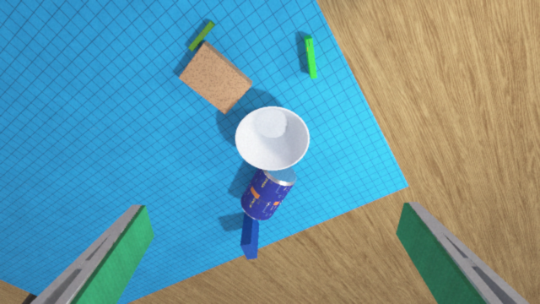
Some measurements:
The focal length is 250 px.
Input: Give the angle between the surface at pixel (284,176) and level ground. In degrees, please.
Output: 90
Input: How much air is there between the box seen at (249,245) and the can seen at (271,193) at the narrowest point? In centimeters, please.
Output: 4.8
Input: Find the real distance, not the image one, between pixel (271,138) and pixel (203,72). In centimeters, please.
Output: 16.6
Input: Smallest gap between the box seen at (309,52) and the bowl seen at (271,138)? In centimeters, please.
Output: 5.7
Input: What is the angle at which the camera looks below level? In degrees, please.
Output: 56
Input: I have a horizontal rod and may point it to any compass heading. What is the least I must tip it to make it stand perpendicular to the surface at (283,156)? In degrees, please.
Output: 26
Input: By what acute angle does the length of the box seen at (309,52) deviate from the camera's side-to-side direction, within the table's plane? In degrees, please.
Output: 78
